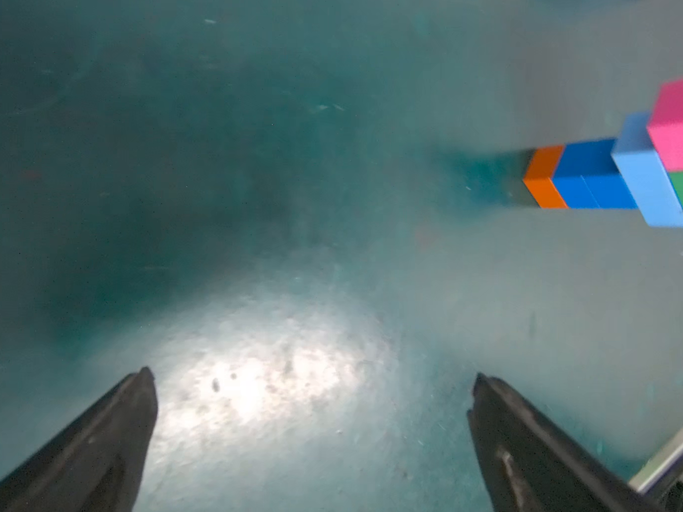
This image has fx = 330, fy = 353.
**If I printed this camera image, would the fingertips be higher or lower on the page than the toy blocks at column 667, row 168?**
lower

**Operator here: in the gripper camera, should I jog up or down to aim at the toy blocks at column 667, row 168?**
up

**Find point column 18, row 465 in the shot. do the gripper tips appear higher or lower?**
higher

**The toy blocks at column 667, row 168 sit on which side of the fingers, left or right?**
right

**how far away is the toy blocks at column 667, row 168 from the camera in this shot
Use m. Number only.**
0.172

